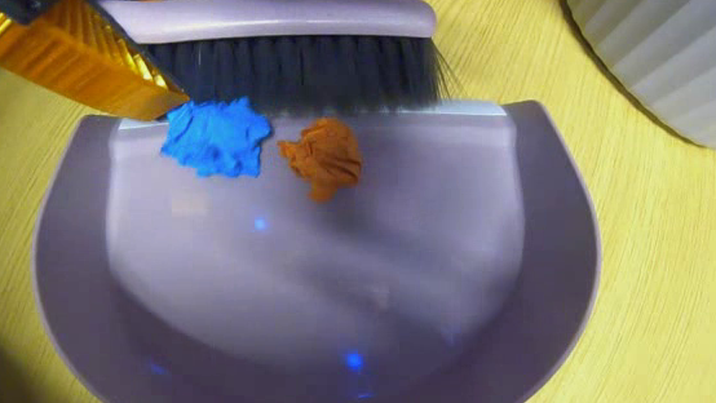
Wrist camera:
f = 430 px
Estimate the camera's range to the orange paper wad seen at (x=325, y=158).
Estimated at 17.2 cm.

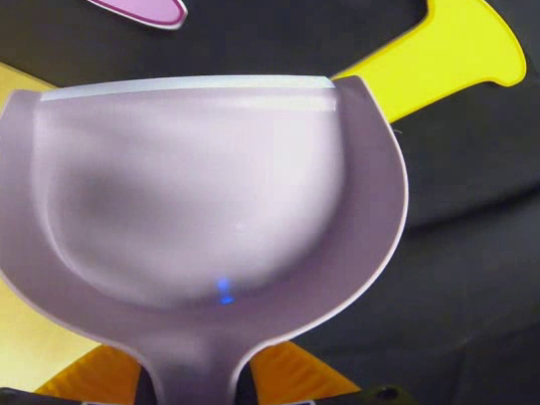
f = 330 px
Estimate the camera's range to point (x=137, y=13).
Estimated at 29.7 cm.

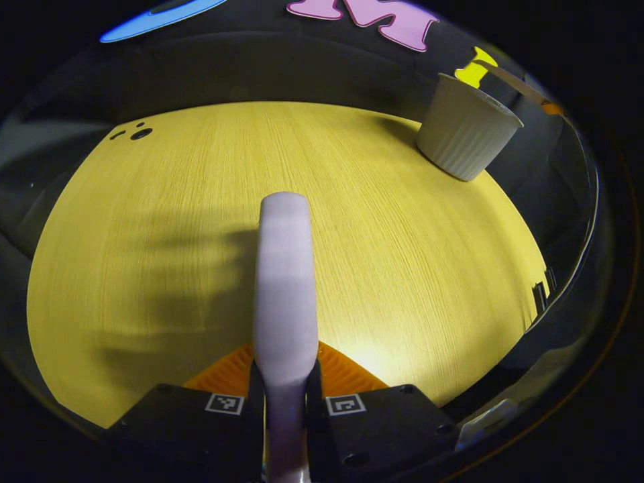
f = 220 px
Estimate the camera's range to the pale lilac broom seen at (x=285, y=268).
Estimated at 11.8 cm.

